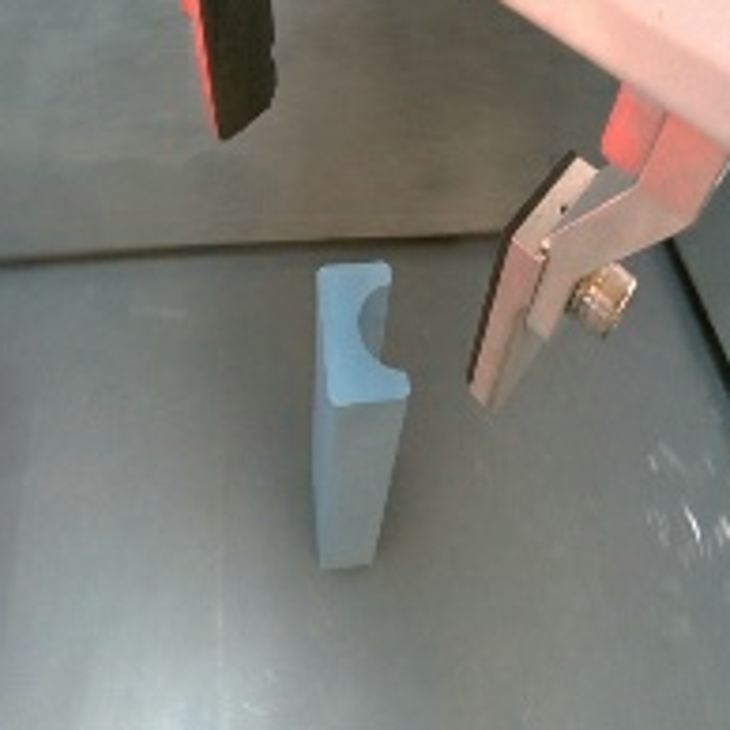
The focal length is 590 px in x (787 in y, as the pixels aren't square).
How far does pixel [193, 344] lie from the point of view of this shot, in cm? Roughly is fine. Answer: 29 cm
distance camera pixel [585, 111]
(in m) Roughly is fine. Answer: 0.32 m
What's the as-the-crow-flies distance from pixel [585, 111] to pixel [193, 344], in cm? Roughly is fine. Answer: 23 cm
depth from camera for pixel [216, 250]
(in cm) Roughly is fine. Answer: 31 cm
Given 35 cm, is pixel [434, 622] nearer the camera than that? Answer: yep
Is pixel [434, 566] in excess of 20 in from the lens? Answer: nope
